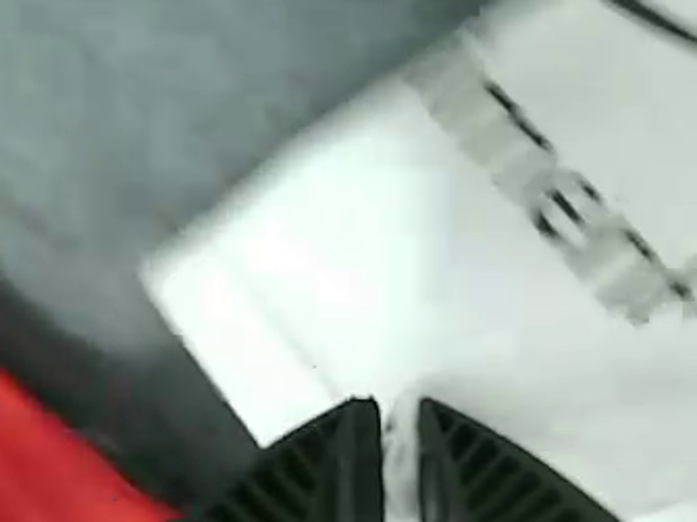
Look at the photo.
Pixel (496,242) sits 17.5 centimetres from the camera.
Pixel (15,231) sits 21.0 centimetres from the camera.
Pixel (102,61) sits 19.8 centimetres from the camera.
